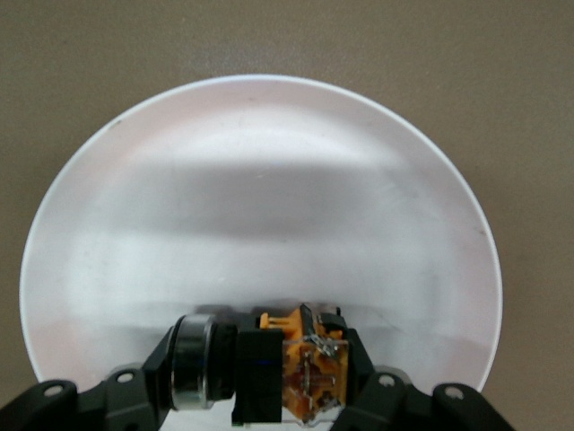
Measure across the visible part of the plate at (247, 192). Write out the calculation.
Physical span ≈ 16.7 cm
Edges: (31, 231), (491, 234)
Apparent span = sqrt((491 - 31)^2 + (234 - 231)^2) = 460 px
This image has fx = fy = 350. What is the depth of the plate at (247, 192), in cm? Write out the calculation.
Distance from the camera = focal length * physical span / apparent span = 350 * 16.7 / 460 = 12.7 cm
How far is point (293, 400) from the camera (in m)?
0.12
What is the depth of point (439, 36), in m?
0.13
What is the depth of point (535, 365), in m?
0.15
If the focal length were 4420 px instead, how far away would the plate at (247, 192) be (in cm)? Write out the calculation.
Distance from the camera = focal length * physical span / apparent span = 4420 * 16.7 / 460 = 160.5 cm
